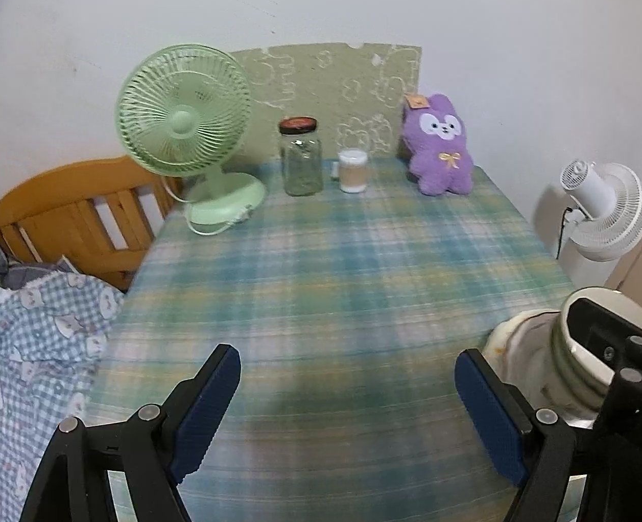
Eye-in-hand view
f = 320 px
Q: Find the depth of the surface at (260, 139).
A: 649mm
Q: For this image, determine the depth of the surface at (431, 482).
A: 222mm
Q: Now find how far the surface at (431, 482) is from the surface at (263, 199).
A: 537mm
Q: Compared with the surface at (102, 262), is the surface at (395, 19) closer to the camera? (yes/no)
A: yes
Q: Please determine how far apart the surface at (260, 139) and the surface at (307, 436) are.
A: 590mm
